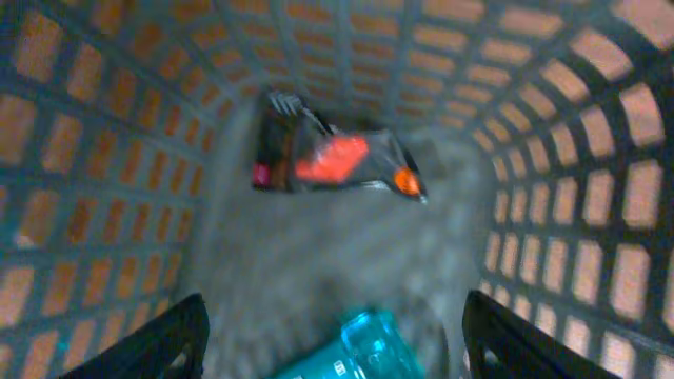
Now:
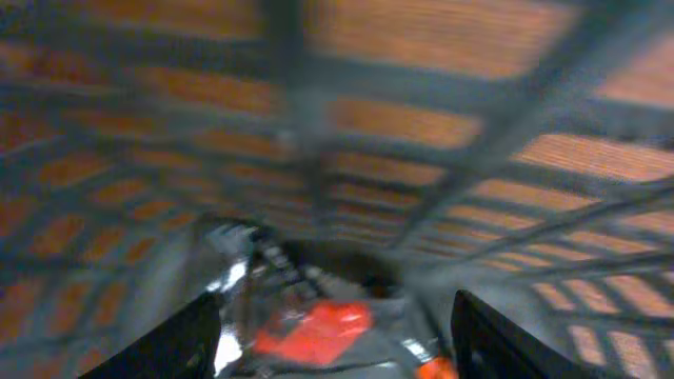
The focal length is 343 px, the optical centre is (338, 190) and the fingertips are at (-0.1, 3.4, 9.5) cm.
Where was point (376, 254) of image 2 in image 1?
[375, 119]
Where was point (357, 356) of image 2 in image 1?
[359, 173]
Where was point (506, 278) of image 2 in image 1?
[458, 135]
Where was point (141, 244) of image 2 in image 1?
[226, 104]
